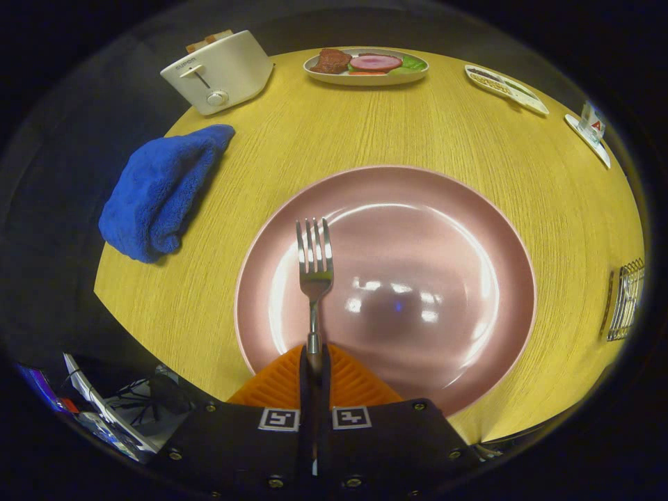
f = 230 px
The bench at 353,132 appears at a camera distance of 200 millimetres.
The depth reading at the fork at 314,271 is 151 millimetres.
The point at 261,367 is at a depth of 123 millimetres.
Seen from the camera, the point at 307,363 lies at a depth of 113 millimetres.
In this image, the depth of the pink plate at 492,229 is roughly 130 millimetres.
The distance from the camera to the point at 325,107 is 224 millimetres.
